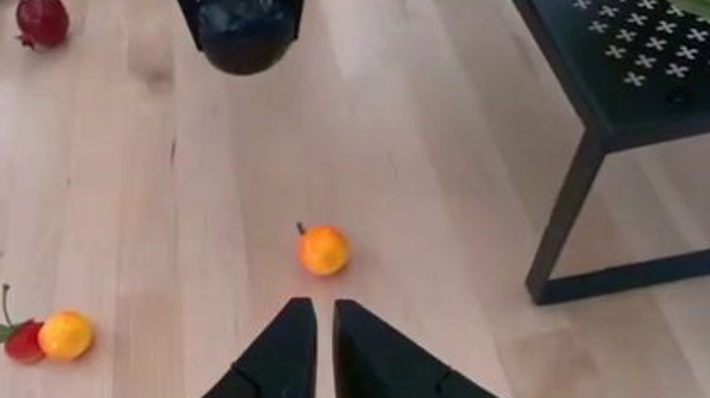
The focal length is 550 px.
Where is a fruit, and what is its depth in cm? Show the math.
Position in the image: (324, 247)
Endpoints: (298, 249), (348, 249)
Size in the image = 348 - 298 = 50 px
Actual size ≈ 3.1 cm
Depth = focal length · actual size / size in the image = 550 · 3.1 / 50 = 34.1 cm
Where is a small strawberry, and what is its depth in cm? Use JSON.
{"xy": [17, 335], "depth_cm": 36.0}
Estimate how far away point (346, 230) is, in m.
0.378
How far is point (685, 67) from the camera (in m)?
0.211
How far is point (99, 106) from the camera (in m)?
0.488
